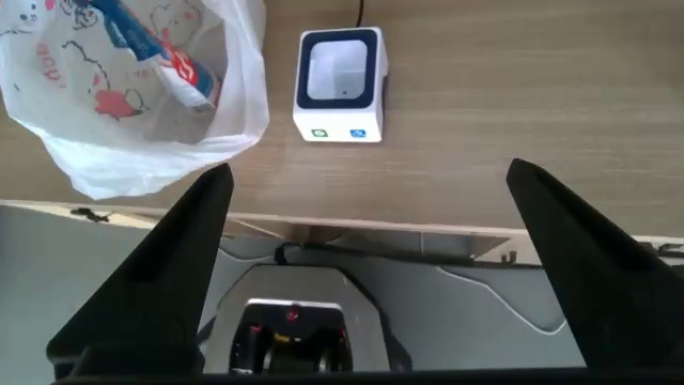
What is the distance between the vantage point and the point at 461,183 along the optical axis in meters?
0.380

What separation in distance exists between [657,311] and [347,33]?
376mm

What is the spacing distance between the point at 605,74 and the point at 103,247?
1.578m

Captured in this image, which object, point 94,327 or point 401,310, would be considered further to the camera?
point 401,310

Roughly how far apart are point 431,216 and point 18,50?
40.6cm

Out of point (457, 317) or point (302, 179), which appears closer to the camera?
point (302, 179)

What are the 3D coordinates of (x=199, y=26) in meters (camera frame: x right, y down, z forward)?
(-0.205, -0.242, 0.512)

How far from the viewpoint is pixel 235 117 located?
43.2cm

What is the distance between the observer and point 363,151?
41.5 centimetres

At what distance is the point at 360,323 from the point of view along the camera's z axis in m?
0.834

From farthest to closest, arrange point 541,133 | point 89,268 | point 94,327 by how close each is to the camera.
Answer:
1. point 89,268
2. point 541,133
3. point 94,327

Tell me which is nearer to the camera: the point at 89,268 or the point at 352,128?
the point at 352,128

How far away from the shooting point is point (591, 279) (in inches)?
3.23

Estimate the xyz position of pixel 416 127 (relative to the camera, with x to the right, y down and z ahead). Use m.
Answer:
(0.089, -0.074, 0.409)

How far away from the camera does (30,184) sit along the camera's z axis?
518 millimetres

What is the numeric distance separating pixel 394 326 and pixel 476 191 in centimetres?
78.2

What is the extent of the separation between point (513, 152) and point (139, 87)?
48.7 cm

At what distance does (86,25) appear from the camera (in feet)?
1.307

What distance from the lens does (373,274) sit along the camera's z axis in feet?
3.563

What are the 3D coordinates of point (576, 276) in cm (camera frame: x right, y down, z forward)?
(6.0, 2.2, 8.8)

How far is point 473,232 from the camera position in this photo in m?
0.373

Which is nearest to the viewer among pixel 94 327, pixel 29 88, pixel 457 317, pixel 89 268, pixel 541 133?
pixel 94 327

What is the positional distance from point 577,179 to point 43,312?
68.18 inches
